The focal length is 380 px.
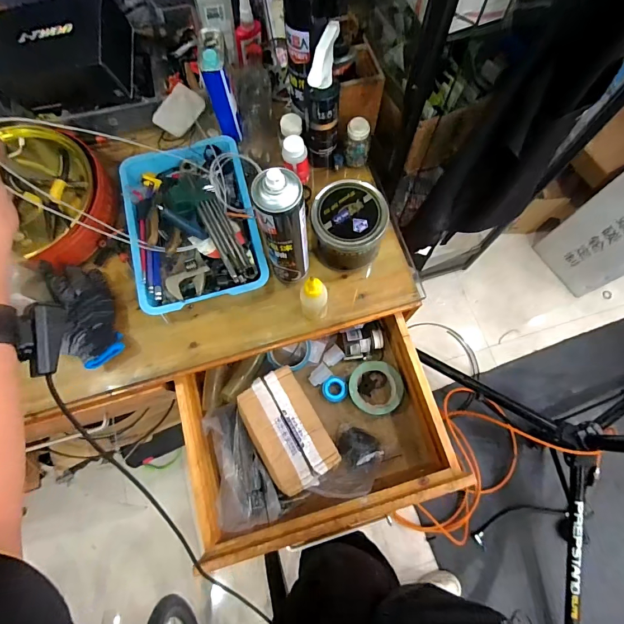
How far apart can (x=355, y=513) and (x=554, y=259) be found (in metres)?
1.367

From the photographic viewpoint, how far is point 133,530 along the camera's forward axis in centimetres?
139.0

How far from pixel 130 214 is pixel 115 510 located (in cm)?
115.8

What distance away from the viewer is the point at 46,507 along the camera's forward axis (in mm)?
1314

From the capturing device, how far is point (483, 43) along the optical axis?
0.691m

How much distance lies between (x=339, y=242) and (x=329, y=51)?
27.7 centimetres

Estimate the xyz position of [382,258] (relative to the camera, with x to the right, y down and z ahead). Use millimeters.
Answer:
(129, -99, 693)

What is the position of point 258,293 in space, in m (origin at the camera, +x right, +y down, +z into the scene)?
(-0.097, -0.033, 0.688)

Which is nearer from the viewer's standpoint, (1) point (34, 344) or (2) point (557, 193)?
(1) point (34, 344)

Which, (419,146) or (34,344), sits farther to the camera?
(419,146)

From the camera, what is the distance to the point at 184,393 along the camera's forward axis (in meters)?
0.688

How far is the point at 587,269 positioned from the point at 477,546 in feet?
3.455

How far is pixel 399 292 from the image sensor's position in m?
0.686

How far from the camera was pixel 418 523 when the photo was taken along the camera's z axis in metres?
1.280

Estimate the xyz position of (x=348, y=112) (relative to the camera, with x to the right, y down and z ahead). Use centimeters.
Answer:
(6.7, -36.3, 68.7)

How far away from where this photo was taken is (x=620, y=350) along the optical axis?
1.369 m

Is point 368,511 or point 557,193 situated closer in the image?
point 368,511

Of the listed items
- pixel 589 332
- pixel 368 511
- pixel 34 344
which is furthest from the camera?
pixel 589 332

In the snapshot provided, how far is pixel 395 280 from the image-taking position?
687 millimetres

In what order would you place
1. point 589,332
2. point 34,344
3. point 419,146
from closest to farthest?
point 34,344, point 419,146, point 589,332

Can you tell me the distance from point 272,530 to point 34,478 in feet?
2.520

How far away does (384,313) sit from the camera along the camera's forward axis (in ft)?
2.260

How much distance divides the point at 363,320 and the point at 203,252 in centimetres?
30.7
